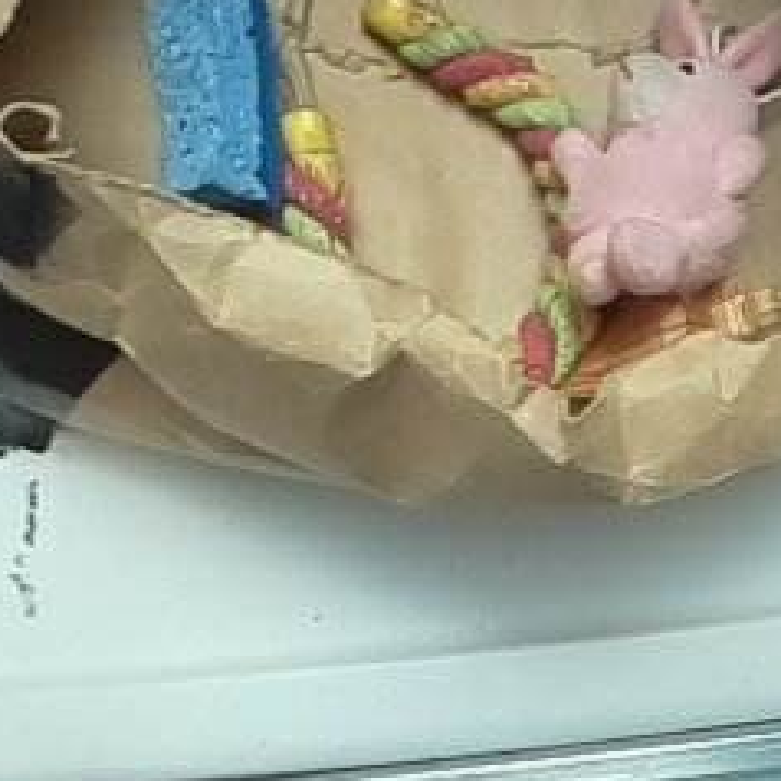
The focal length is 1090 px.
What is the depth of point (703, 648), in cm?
28.4
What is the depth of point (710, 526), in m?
0.287
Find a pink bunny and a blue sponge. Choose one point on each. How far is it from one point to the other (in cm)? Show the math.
Pink bunny: pixel (657, 191), depth: about 24.7 cm
Blue sponge: pixel (211, 27), depth: about 27.0 cm
Difference in the image plane: about 11.7 cm
Depth difference = 27.0 - 24.7 = 2.3 cm
Total distance = sqrt(difference in the image plane^2 + depth difference^2) = sqrt(11.7^2 + 2.3^2) = 11.9 cm
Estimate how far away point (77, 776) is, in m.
0.283
